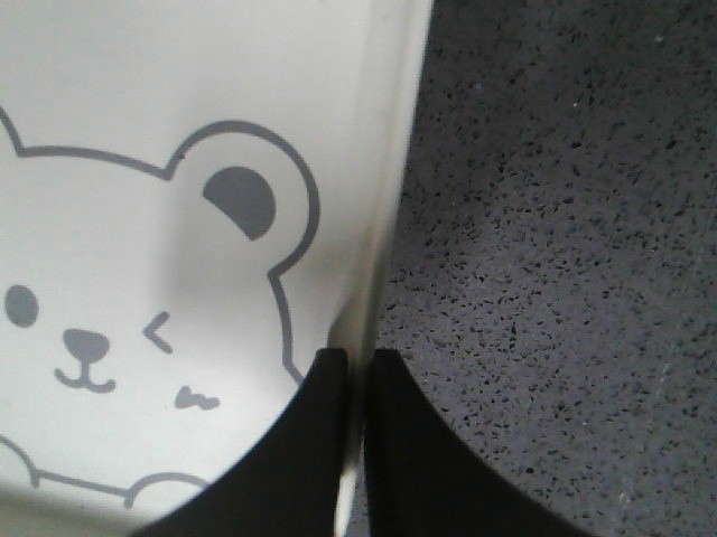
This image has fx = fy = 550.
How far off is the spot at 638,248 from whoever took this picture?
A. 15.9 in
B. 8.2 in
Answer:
B. 8.2 in
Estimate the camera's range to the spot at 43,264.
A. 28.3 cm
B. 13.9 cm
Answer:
B. 13.9 cm
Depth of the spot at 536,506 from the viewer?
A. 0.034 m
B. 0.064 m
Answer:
B. 0.064 m
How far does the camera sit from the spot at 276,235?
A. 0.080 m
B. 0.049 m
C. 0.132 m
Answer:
C. 0.132 m
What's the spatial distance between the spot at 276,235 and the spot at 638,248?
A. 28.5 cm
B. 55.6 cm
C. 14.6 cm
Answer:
C. 14.6 cm
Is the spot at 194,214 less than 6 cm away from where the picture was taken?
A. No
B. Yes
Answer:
A. No
